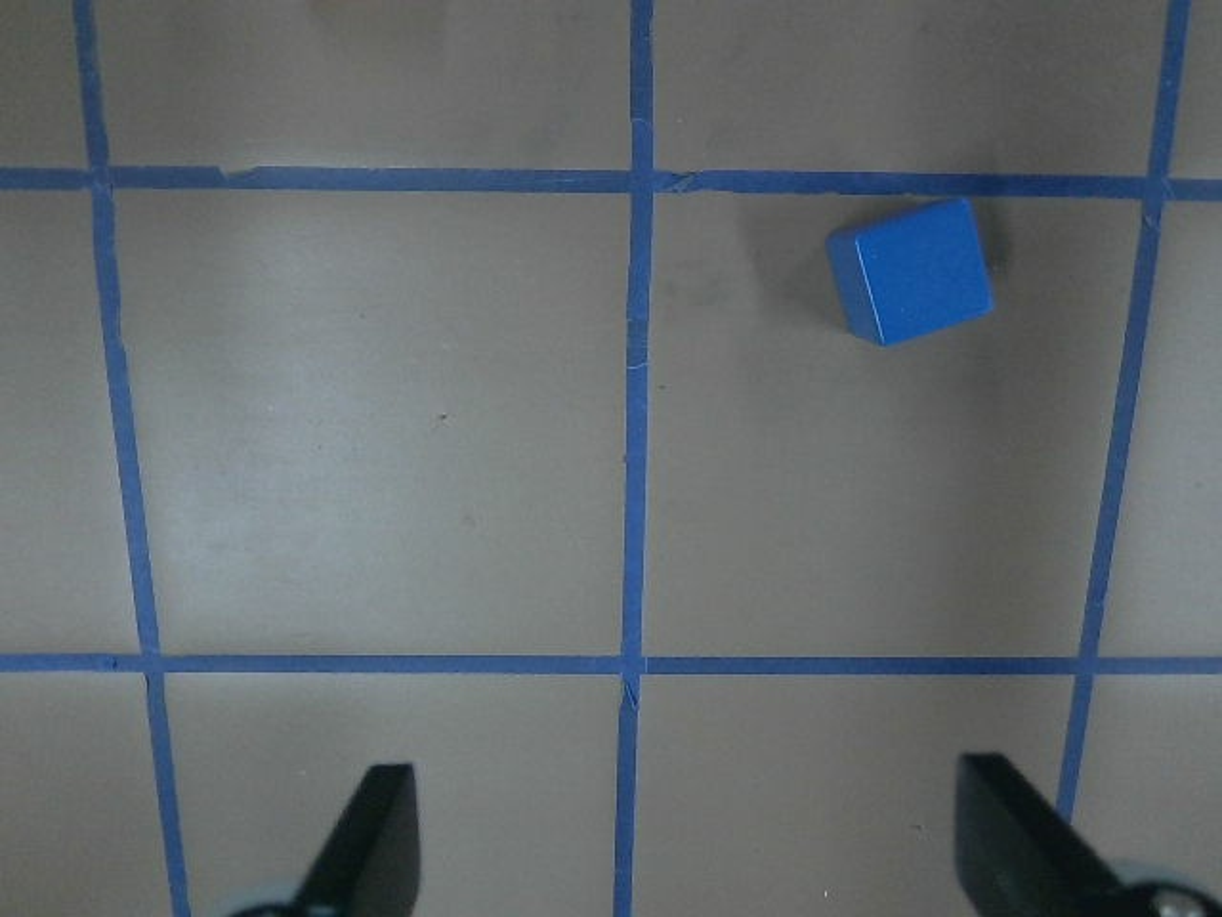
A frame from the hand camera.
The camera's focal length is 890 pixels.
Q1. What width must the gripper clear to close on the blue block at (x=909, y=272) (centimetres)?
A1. 6.0 cm or so.

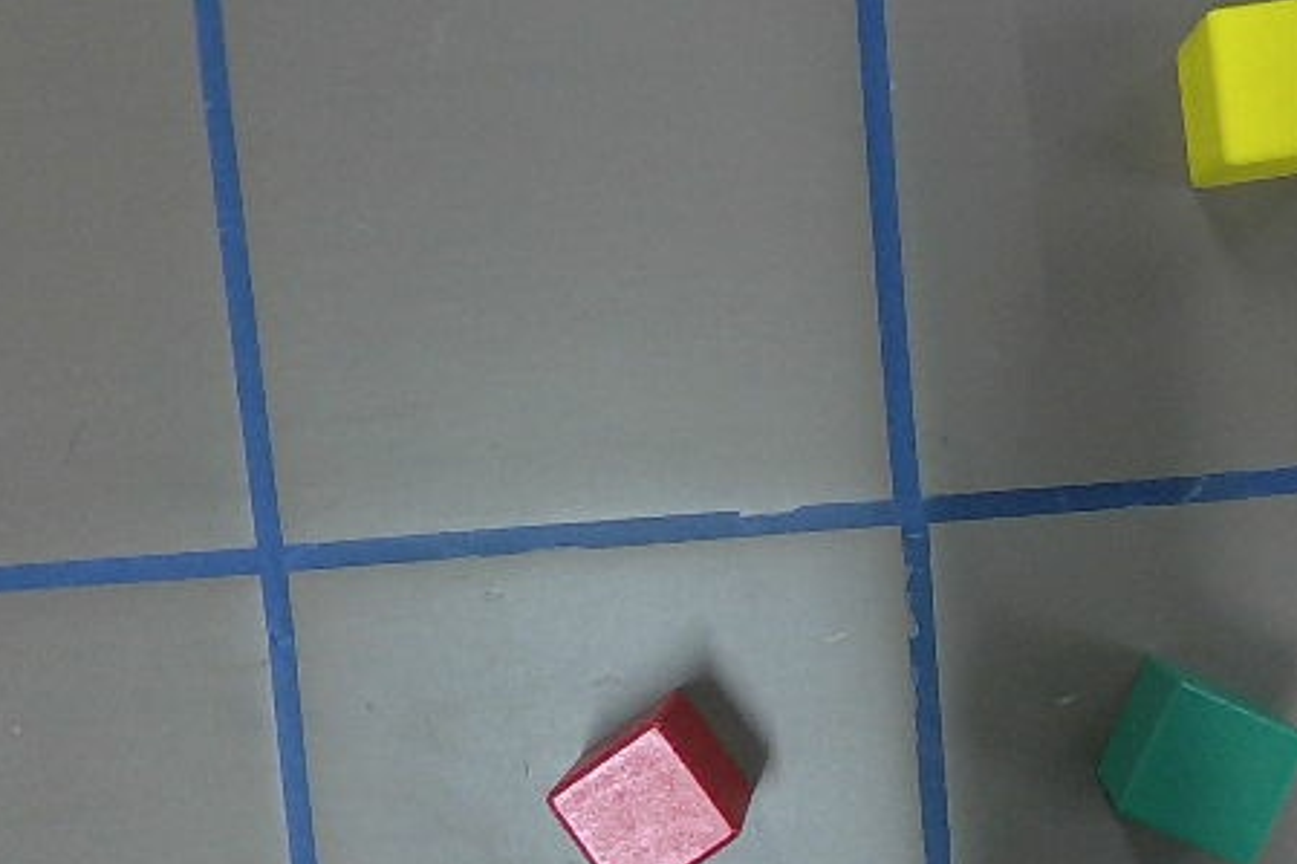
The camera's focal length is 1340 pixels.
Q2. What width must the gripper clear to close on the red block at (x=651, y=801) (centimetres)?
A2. 6.1 cm or so.

